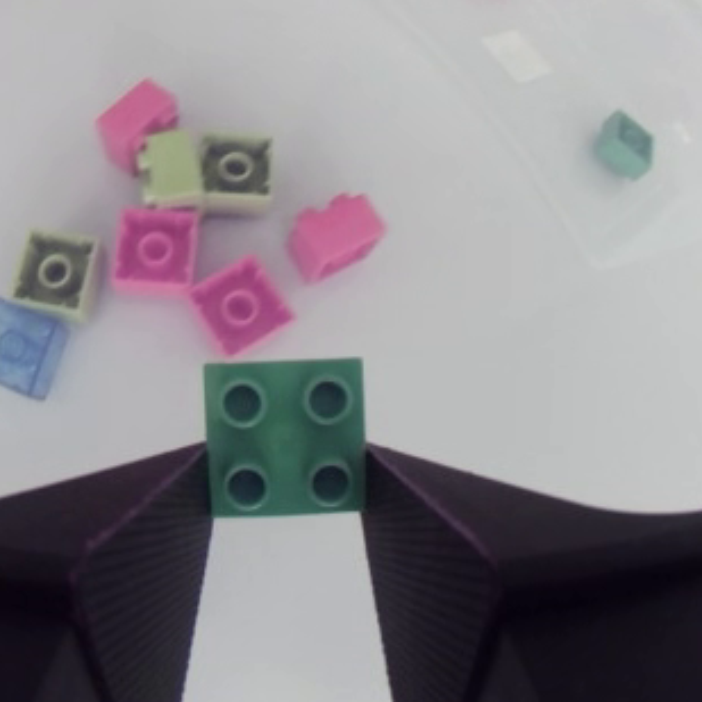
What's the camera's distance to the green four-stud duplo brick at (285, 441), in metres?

Roughly 0.09 metres.

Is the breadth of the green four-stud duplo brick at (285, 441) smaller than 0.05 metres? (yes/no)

yes

